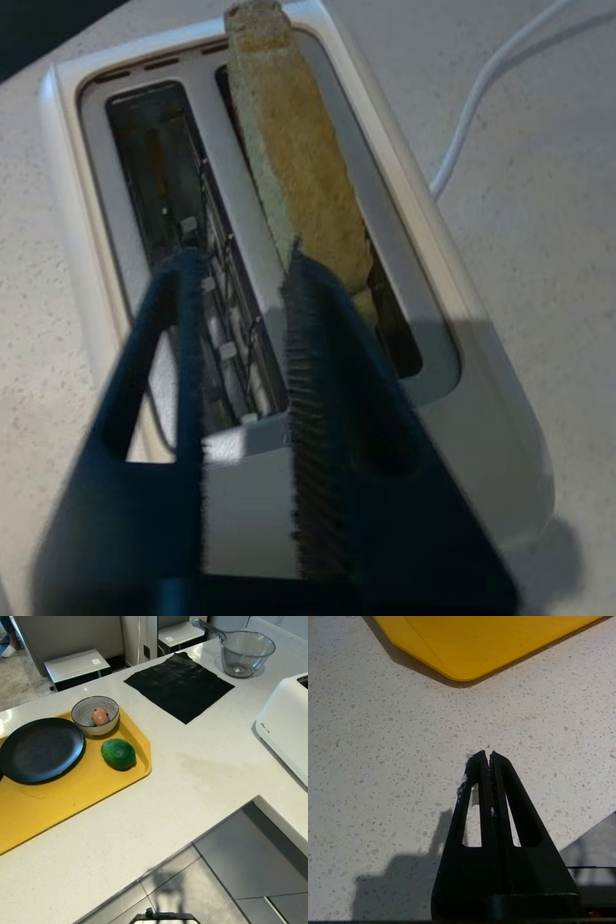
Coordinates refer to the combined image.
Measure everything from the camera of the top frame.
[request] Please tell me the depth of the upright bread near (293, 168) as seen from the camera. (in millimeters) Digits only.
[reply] 155
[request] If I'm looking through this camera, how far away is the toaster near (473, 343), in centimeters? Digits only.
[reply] 20.7
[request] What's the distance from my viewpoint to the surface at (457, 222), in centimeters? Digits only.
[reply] 41.4
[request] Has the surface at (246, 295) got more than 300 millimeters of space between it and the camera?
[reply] no
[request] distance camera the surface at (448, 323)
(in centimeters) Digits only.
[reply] 21.0
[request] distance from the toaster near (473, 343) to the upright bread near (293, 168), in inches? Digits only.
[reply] 3.3
